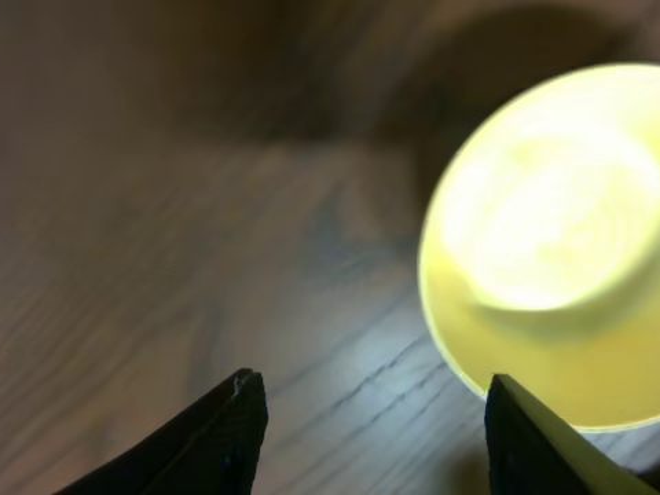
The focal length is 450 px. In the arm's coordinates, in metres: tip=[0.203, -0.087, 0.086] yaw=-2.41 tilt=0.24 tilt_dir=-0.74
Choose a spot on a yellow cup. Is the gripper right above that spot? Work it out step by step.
Yellow cup: pixel (613, 248)
Going straight down, the gripper lands at: (376, 284)
Error right in the picture ≈ 0.098 m
Error up in the picture ≈ 0.018 m
Picture right, in the arm's axes = (cos(yaw), sin(yaw)) = (cos(-2.41), sin(-2.41)) = (-0.744, -0.668)
Picture up, in the arm's axes = (-sin(yaw), cos(yaw)) = (0.668, -0.744)
Move = error right * picture right + error up * picture up = 0.098 * (-0.744, -0.668) + 0.018 * (0.668, -0.744) = (-0.061, -0.079) m
New position = tip + move = (0.203, -0.087) + (-0.061, -0.079) = (0.142, -0.166) m
Distance to move = sqrt((-0.061)^2 + (-0.079)^2) = 0.100 m
Lined up (within 0.02 m)? 0.100 >= 0.02, so no
